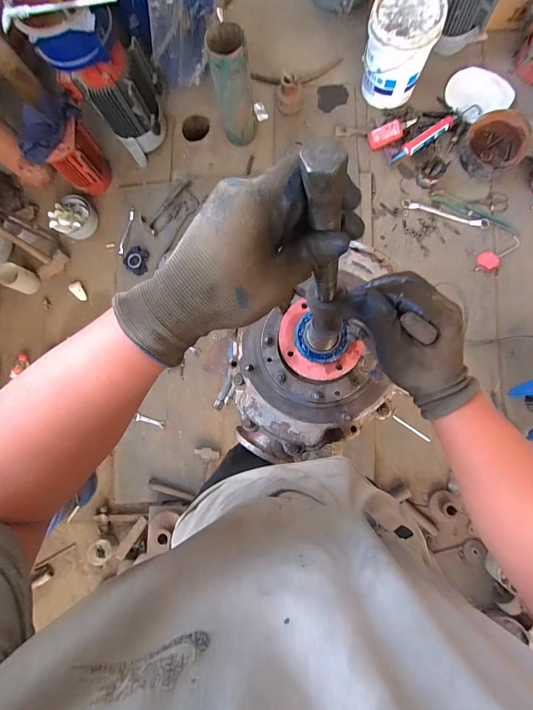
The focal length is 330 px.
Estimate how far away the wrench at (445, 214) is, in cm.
149.4
